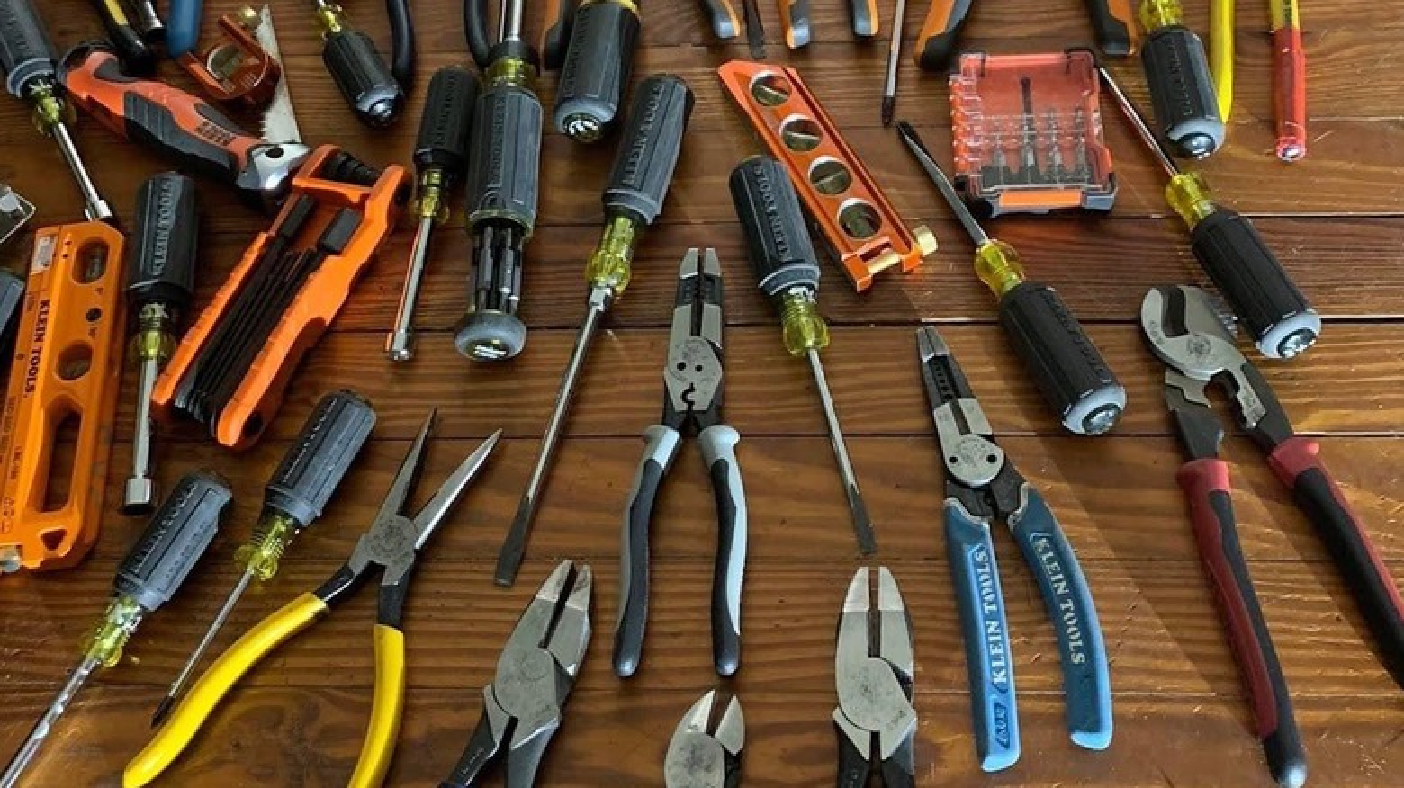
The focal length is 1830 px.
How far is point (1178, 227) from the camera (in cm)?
84.2
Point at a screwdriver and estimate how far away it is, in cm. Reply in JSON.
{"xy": [612, 261], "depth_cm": 82.5}
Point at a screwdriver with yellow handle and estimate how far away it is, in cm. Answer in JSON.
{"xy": [288, 506], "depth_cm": 78.4}
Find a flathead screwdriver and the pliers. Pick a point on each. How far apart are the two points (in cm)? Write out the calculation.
Flathead screwdriver: pixel (792, 294), depth ≈ 81.4 cm
Pliers: pixel (978, 571), depth ≈ 75.9 cm
Offset in the image plane ≈ 14.0 cm
Depth offset = 81.4 - 75.9 = 5.5 cm
Distance = sqrt(offset in the image plane^2 + depth offset^2) = sqrt(14.0^2 + 5.5^2) = 15.0 cm
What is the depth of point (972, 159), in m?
0.86
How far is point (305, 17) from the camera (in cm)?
93.9
